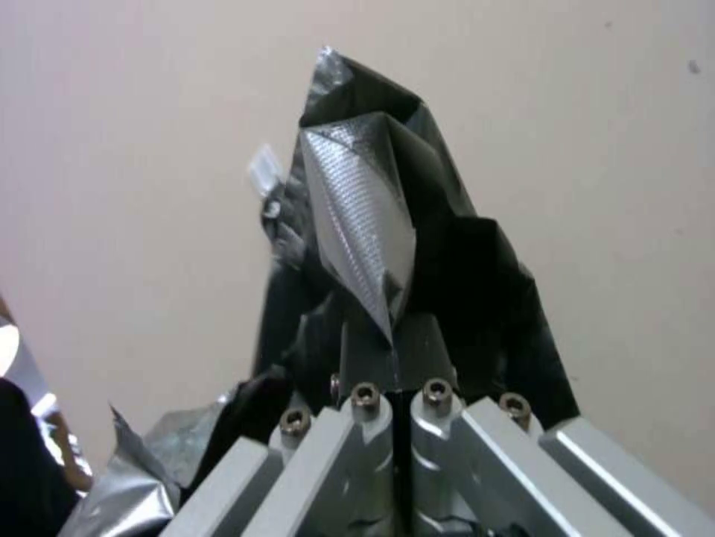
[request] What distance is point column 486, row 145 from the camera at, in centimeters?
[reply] I'd estimate 40.0 cm.
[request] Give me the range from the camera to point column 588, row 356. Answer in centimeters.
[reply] 40.4 cm from the camera.
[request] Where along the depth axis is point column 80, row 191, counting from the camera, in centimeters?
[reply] It's 62.4 cm away.
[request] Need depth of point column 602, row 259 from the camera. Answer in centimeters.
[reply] The camera is 38.6 cm from point column 602, row 259.
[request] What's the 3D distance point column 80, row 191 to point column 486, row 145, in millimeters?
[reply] approx 667 mm
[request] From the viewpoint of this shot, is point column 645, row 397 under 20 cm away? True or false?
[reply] false
